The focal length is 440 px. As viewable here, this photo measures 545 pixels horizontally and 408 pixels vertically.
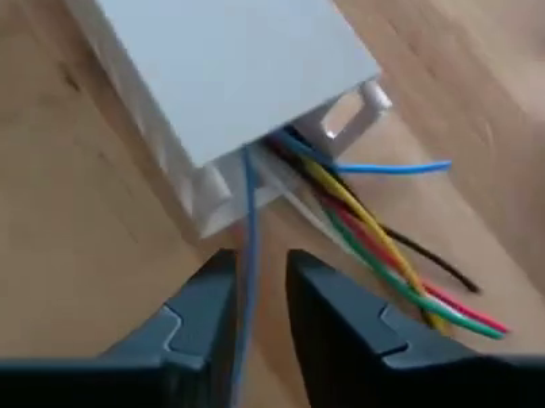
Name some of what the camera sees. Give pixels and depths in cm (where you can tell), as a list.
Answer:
- duct (225,61): 11.1 cm
- single blue wire (252,243)

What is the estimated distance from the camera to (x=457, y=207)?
0.155 meters

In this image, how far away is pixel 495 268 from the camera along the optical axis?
0.500 feet

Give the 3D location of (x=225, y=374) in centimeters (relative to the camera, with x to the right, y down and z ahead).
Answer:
(-0.8, 2.9, 7.4)

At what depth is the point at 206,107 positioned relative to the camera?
10.7cm

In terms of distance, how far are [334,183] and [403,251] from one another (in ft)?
0.105

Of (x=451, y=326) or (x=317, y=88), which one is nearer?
(x=317, y=88)

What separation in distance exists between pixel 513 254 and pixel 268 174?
3.37 inches

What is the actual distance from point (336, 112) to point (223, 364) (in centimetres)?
10.7

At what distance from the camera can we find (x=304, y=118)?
13.8 centimetres

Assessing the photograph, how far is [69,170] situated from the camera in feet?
0.434

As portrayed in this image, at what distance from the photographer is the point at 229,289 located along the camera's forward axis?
8.0cm

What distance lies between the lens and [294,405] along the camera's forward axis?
0.426ft

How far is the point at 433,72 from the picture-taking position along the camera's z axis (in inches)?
6.54

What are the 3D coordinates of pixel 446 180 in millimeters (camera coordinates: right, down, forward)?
(59, -8, 157)

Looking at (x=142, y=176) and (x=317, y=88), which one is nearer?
(x=317, y=88)

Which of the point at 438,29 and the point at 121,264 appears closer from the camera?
the point at 121,264

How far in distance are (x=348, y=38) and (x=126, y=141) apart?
0.243ft
